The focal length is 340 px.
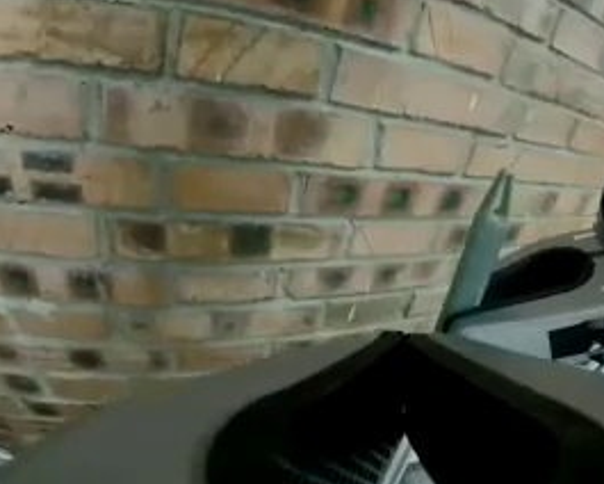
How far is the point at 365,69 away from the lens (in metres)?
0.264

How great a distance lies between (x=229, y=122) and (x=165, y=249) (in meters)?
0.140

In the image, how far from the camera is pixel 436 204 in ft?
1.243

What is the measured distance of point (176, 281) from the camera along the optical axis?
1.194 feet

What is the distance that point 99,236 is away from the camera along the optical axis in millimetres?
313

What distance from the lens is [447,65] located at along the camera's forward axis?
273mm

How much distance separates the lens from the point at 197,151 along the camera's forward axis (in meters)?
0.284

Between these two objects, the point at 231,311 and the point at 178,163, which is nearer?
the point at 178,163

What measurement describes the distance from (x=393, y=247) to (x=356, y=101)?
0.190 m

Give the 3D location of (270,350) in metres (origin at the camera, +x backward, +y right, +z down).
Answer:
(-0.468, -0.044, 0.143)

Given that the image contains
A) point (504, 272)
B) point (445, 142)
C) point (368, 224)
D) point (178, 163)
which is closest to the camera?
point (504, 272)

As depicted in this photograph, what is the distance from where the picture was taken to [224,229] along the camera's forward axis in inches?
13.26

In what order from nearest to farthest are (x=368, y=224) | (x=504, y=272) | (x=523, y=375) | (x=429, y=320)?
(x=523, y=375) < (x=504, y=272) < (x=368, y=224) < (x=429, y=320)

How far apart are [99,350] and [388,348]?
1.354 feet

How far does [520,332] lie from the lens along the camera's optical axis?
153 millimetres

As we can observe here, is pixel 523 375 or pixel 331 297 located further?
pixel 331 297

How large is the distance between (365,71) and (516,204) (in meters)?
0.305

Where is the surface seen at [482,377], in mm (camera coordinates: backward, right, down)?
(-75, 41, 35)

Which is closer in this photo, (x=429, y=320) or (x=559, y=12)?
(x=559, y=12)

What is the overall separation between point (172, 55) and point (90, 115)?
7.9 cm

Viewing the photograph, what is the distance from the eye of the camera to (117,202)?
29.6 cm

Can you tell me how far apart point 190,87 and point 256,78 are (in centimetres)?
5.1

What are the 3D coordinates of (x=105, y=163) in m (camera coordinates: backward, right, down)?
(-0.273, -0.162, -0.058)
